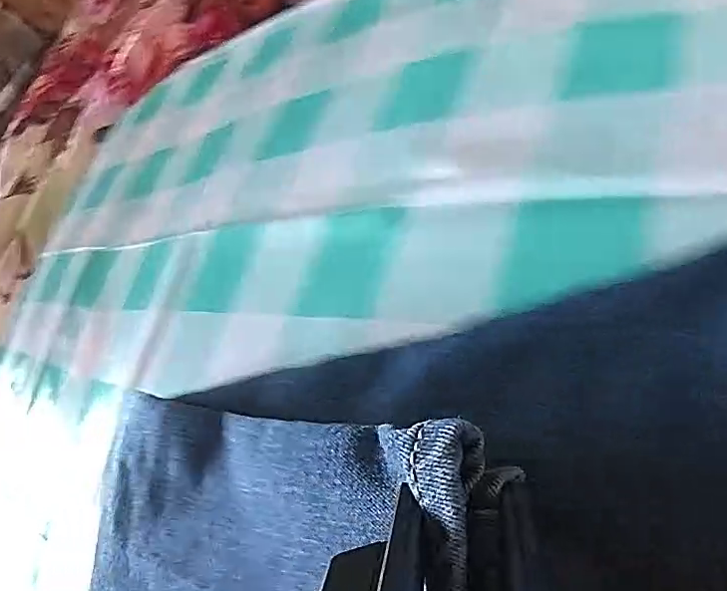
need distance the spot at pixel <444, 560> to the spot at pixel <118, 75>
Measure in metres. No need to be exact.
0.95 m

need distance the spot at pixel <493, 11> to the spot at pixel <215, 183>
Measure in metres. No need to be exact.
0.23 m

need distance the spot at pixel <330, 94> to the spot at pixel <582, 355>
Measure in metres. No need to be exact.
0.29 m

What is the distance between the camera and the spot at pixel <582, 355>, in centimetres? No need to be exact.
17 cm

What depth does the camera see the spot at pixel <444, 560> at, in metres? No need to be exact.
0.11 m

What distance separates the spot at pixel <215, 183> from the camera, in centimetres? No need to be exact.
45 cm

